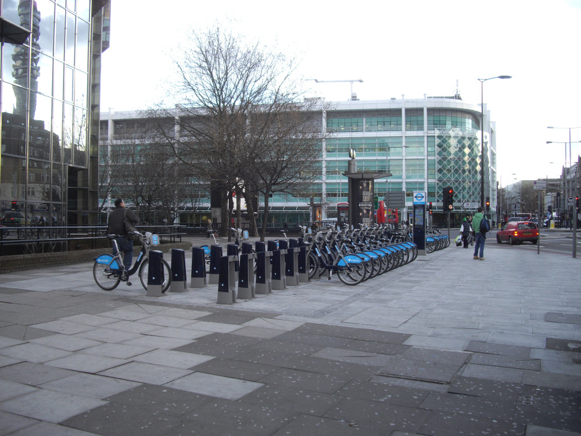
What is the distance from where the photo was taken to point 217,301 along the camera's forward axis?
27.8 ft

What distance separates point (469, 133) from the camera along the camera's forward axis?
71.0m

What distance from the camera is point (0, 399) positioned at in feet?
12.9

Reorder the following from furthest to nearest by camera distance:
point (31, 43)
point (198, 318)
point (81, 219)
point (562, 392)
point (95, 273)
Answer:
point (81, 219), point (31, 43), point (95, 273), point (198, 318), point (562, 392)

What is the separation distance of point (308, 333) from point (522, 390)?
106 inches

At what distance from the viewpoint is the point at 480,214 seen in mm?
17266

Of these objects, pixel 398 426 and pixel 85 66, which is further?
pixel 85 66

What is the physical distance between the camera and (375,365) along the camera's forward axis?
4.94 meters

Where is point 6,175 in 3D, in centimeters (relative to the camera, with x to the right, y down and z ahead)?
(-947, -141, 1616)

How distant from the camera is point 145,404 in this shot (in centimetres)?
385

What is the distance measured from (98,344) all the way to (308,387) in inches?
108

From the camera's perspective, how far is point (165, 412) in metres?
3.70

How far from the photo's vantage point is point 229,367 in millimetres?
4789

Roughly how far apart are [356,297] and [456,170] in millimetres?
66219

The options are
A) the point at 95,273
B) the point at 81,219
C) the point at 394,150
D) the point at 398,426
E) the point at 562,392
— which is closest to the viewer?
the point at 398,426

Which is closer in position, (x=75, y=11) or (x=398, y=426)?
(x=398, y=426)

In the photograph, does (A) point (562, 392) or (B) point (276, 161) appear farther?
(B) point (276, 161)

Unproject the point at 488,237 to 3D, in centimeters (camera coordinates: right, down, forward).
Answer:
(1694, 167, 4147)

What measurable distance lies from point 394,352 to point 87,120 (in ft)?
61.8

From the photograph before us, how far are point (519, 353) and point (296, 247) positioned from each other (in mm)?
6038

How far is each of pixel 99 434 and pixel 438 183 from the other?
70.5m

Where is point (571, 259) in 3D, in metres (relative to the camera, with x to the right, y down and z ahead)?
(10.31, 1.53, 17.78)

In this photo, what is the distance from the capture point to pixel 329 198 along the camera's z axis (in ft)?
227
